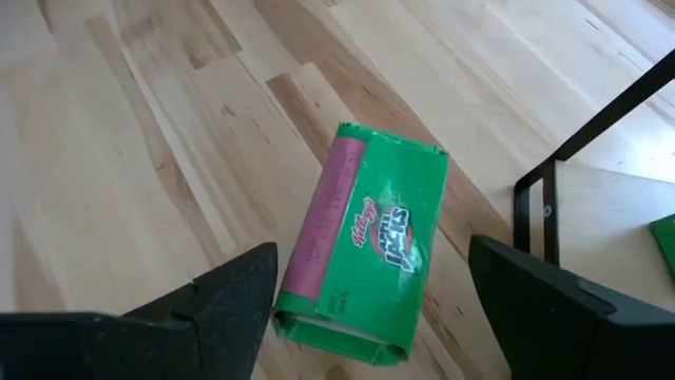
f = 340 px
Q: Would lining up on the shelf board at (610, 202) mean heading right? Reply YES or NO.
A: YES
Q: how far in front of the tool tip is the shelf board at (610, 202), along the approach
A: 0.090 m from the fingertips.
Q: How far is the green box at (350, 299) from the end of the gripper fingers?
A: About 0.021 m from the green box at (350, 299).
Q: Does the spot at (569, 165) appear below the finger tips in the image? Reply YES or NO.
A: NO.
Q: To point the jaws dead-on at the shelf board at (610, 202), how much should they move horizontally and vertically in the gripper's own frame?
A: Go 0.146 m to the right and 0.022 m down.
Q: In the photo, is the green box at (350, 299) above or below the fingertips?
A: The green box at (350, 299) appears below the fingertips in the photo.
